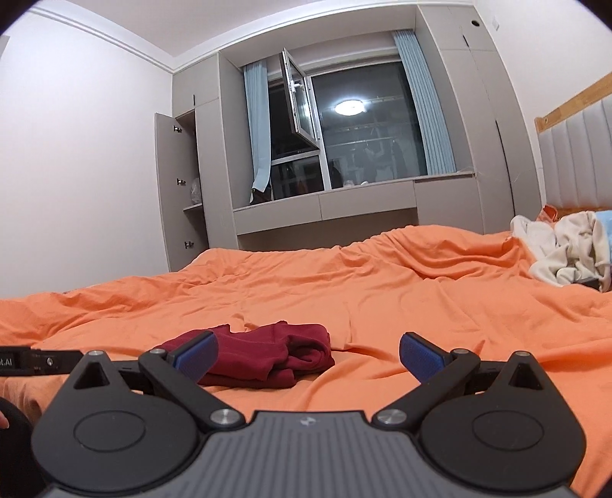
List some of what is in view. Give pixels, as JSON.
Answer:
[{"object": "window", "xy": [356, 130]}]

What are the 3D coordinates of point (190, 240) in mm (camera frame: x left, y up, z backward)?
(1079, 228, -2414)

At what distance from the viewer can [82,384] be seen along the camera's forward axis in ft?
0.20

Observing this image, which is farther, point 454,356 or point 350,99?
point 350,99

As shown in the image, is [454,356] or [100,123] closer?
[454,356]

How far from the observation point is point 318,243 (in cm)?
222.8

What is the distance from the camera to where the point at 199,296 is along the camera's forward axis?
3.564 feet

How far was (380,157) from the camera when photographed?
2704 mm

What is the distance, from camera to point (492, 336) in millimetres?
388

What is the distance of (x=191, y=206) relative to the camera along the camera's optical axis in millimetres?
2336

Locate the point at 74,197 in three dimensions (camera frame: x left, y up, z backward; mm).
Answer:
(1505, 437, -1309)

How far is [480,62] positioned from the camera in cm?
150.2

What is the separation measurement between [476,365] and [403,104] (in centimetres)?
316.6

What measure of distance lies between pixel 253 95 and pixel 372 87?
127.1 cm

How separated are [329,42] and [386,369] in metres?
2.98

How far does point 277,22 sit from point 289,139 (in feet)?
4.08

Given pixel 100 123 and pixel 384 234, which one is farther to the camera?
pixel 100 123

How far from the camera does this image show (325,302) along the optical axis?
2.551ft
